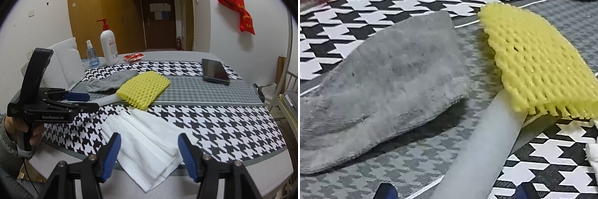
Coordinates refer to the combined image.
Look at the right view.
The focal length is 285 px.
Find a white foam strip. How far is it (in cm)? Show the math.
Position in the image: (470, 182)
Edge pixels: (448, 169), (489, 193)
Size in the image = √((489 - 448)² + (193 - 169)²) = 48 px
True size ≈ 2.3 cm
Depth = focal length × true size / size in the image = 285 × 2.3 / 48 = 13.7 cm
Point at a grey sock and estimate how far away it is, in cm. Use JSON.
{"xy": [373, 96], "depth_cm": 15.9}
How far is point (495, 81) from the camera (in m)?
0.19
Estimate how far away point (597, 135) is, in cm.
16.1
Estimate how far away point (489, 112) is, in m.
0.16
